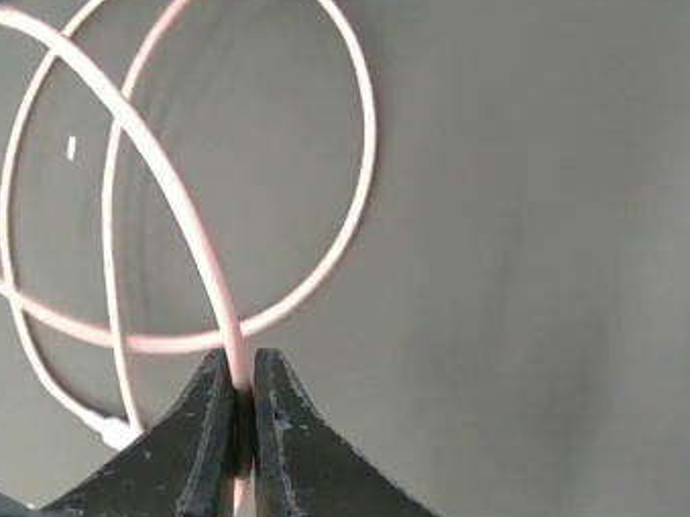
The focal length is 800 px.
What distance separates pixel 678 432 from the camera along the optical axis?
0.18m

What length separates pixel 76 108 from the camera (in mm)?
258

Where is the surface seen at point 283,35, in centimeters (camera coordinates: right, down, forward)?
(-1.8, -6.4, 23.0)

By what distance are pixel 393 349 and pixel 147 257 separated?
8.4 cm

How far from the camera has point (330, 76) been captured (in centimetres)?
22.3

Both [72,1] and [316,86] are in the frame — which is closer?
[316,86]

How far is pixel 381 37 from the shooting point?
218 millimetres

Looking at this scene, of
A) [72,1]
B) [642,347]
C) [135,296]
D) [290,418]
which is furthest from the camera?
[72,1]

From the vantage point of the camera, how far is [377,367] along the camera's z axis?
0.690ft

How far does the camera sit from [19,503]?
10.04 inches

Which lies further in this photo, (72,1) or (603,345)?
(72,1)

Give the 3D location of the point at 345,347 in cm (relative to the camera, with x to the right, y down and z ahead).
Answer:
(0.0, 2.4, 21.4)

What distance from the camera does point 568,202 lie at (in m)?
0.20

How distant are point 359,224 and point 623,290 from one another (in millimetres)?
67

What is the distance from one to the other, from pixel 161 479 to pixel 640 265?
0.450ft

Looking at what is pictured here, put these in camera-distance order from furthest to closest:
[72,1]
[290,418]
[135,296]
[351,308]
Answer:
[72,1]
[135,296]
[351,308]
[290,418]

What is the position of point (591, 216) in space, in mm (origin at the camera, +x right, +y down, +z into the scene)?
(57, -10, 194)

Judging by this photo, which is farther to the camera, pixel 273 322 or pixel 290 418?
pixel 273 322

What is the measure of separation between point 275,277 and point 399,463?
2.37 inches

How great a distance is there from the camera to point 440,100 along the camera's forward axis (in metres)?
0.21

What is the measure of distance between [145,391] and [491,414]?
0.341 feet

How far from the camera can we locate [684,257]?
0.18 metres
